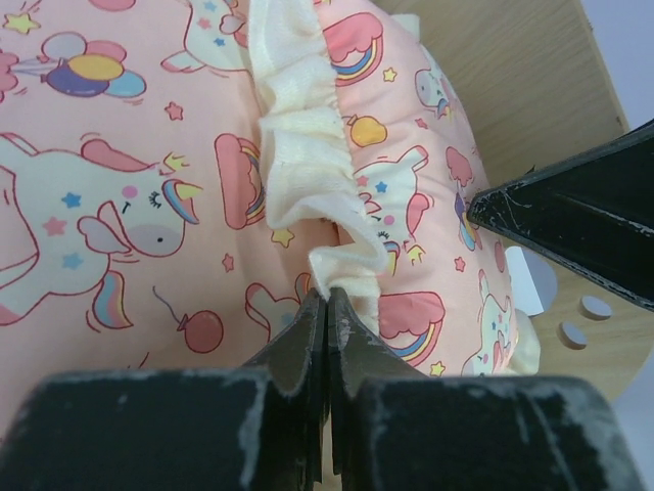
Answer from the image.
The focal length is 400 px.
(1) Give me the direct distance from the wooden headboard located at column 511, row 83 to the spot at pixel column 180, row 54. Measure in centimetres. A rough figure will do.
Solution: 21 centimetres
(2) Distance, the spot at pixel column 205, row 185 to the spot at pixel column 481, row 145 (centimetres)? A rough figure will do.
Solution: 21 centimetres
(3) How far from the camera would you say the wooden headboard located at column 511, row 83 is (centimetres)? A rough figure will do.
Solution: 25 centimetres
